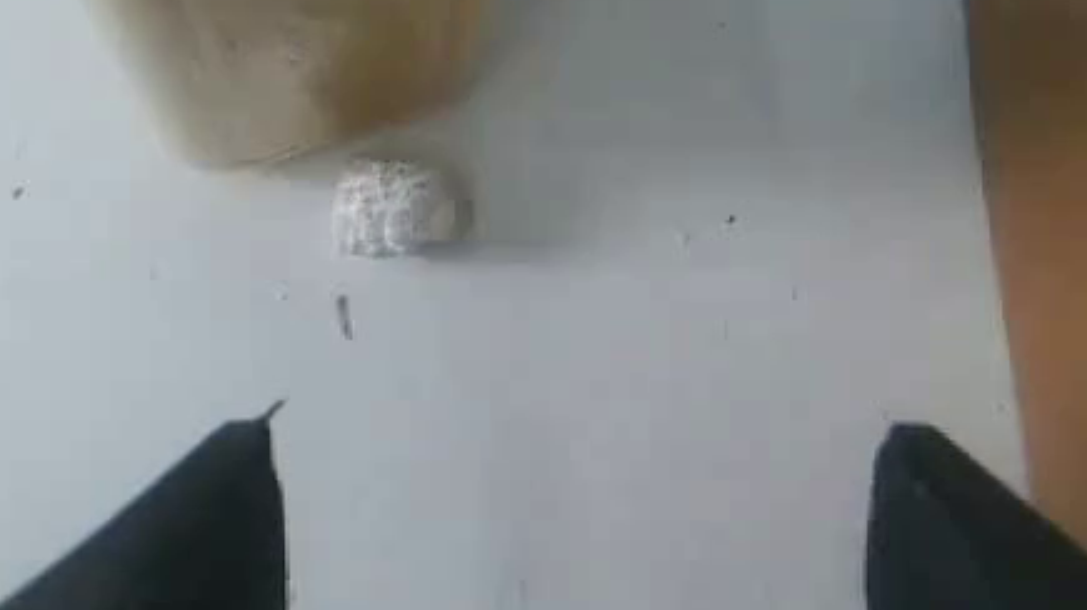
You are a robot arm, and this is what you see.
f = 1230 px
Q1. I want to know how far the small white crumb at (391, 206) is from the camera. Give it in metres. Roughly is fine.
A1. From the viewpoint of this photo, the small white crumb at (391, 206) is 0.20 metres away.

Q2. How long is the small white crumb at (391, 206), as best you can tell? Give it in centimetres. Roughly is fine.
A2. Lengthwise, the small white crumb at (391, 206) comes in at around 2 centimetres.

